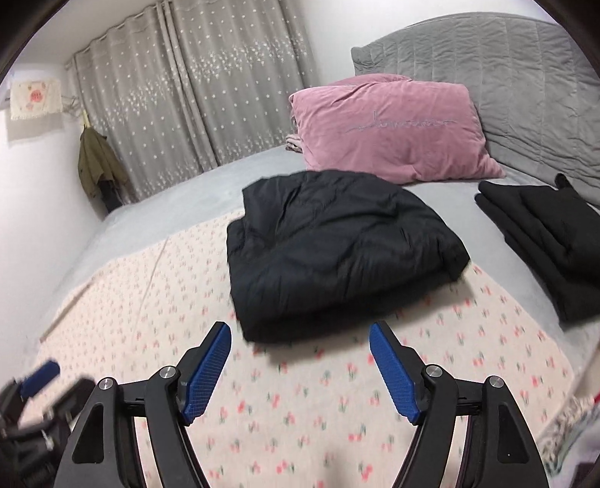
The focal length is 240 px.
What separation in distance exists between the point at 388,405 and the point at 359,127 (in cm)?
66.2

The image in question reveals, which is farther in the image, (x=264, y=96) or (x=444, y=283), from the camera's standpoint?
(x=264, y=96)

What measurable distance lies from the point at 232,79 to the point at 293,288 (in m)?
2.42

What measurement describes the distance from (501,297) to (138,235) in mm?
1009

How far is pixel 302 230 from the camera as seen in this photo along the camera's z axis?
306 millimetres

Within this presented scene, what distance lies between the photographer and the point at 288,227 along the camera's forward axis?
0.33 meters

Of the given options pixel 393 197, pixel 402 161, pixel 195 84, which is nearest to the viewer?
pixel 393 197

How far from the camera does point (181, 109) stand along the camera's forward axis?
185.6 centimetres

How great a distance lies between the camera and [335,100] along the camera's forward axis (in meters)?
0.63

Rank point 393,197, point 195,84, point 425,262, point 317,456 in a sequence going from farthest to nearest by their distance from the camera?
point 195,84 → point 393,197 → point 425,262 → point 317,456

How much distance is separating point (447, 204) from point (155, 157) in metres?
2.48

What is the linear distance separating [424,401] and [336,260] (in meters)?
0.19

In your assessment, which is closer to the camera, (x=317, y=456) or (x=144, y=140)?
(x=317, y=456)

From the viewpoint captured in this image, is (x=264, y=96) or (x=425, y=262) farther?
(x=264, y=96)

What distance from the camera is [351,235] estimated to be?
27.5 centimetres

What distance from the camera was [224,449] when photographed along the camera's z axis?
17.7cm

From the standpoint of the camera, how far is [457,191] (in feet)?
1.66

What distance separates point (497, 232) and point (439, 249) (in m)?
0.25

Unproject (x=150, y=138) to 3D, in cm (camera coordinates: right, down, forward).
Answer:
(-149.1, -108.7, 183.5)

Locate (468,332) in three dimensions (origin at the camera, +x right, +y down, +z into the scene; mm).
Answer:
(214, 107, 225)

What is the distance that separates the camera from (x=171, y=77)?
1630 millimetres

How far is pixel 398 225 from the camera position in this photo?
288mm

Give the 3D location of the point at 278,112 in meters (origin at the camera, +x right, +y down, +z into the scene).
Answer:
(-0.221, -1.374, 2.174)
